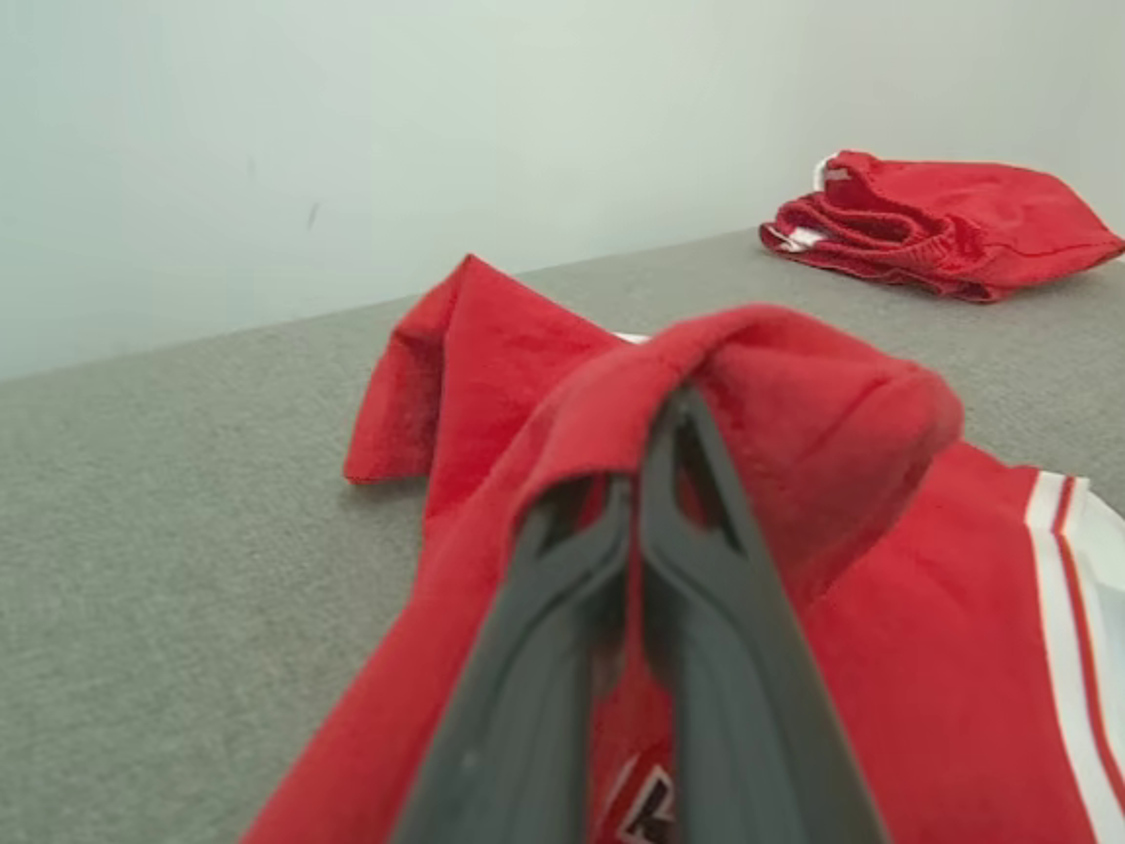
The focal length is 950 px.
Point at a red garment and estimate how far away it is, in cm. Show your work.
Position in the image: (963, 229)
Edges: (798, 198), (1115, 255)
Apparent size = √((1115 − 798)² + (255 − 198)²) = 322 px
True size ≈ 17.1 cm
Distance from the camera = focal length × true size ÷ apparent size = 950 × 17.1 ÷ 322 = 50.5 cm
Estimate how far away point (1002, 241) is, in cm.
46.0
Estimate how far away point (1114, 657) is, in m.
0.244
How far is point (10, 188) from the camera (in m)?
0.466
